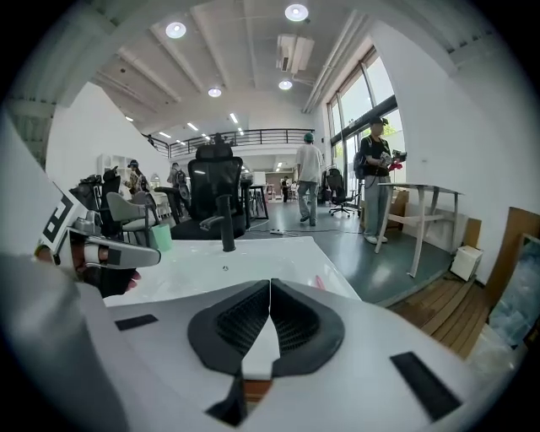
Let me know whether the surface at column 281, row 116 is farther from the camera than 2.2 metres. Yes
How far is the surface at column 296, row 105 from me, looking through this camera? Around 4.88 metres
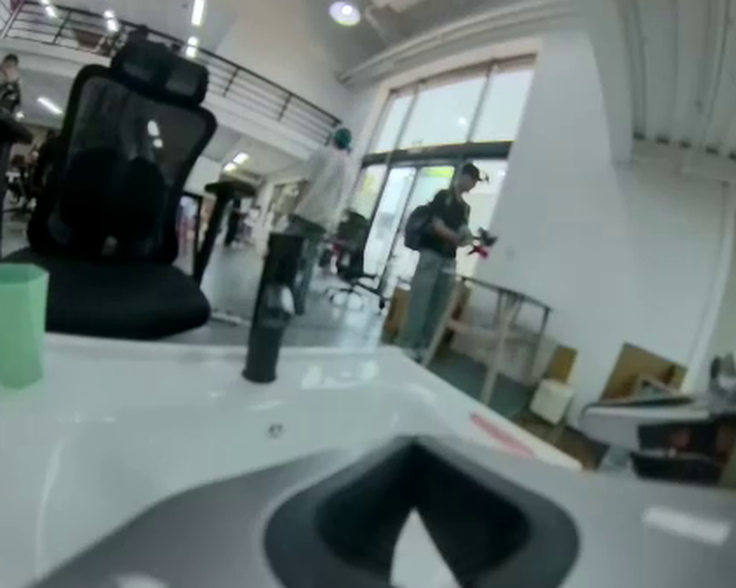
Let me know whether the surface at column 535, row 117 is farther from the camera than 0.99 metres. Yes
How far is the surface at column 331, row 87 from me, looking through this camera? Around 5.30 metres
